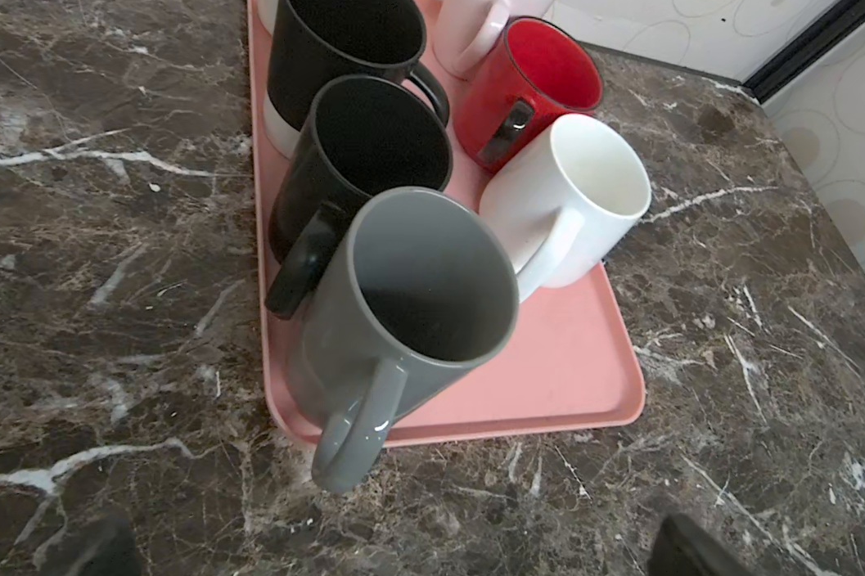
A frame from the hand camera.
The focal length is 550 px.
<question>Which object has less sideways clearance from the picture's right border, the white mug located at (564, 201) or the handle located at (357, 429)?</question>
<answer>the white mug</answer>
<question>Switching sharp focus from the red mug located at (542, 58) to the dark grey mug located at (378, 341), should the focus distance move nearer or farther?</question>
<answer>nearer</answer>
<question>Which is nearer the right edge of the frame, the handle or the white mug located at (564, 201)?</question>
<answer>the white mug</answer>
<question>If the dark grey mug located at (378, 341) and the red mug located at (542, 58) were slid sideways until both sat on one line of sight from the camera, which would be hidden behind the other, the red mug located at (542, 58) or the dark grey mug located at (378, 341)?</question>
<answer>the red mug</answer>
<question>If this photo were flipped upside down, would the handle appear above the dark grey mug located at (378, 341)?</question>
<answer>yes</answer>
